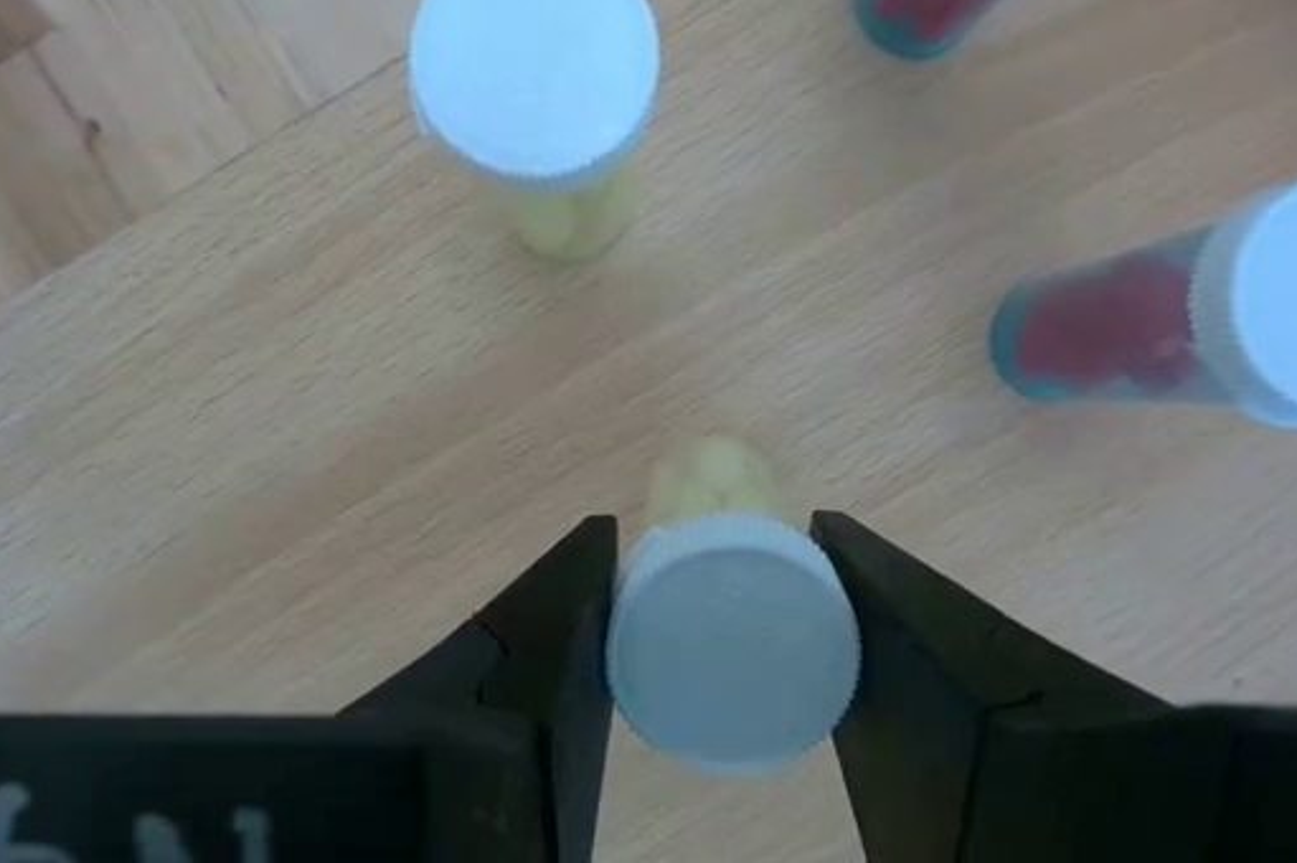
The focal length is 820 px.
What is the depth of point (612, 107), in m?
0.086
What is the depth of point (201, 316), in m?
0.145
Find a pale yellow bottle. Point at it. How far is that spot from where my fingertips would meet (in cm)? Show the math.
Where the fingertips would meet: at (708, 549), depth ≈ 10.9 cm
Pale yellow bottle: at (536, 29), depth ≈ 8.6 cm
Ahead = object depth - fingertip depth = 8.6 - 10.9 = -2.3 cm
Right of the fingertips ≈ -2.0 cm
Down from the fingertips ≈ -5.8 cm
Total distance = sqrt(ahead^2 + right^2 + down^2) = sqrt((-2.3)^2 + (-2.0)^2 + (-5.8)^2) = 6.6 cm
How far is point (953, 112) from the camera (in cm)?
14.8
